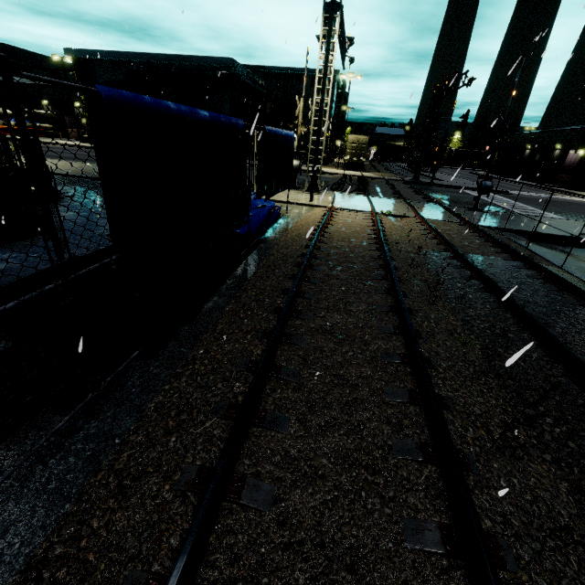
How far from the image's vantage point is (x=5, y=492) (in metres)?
2.53

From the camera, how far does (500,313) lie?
5.93m

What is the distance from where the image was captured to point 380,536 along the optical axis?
7.68ft

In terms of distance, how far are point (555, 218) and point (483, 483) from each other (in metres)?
21.0

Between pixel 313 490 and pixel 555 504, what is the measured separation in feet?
7.54

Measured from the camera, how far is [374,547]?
89.3 inches

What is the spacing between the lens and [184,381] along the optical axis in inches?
146

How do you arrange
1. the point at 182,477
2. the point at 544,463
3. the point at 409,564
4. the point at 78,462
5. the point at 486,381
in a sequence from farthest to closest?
the point at 486,381 > the point at 544,463 > the point at 78,462 > the point at 182,477 > the point at 409,564

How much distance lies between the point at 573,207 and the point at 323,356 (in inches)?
1317

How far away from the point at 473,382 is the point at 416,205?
15.7 metres

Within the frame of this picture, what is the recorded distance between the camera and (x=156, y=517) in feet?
7.60

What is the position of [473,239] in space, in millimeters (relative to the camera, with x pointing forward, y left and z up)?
(11180, -6935, 2009)

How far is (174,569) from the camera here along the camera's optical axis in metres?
1.88

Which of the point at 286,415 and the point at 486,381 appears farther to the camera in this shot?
the point at 486,381

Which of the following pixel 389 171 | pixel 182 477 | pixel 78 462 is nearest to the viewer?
pixel 182 477

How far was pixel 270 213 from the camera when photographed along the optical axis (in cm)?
1140

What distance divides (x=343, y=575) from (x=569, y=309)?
730cm

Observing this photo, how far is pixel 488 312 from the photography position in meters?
6.00

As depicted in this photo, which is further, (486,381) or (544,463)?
(486,381)

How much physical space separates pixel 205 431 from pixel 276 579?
4.48 feet

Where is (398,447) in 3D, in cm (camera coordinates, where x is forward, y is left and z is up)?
(304, -110, -161)

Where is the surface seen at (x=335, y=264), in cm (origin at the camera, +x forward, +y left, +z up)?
(758, -110, 72)
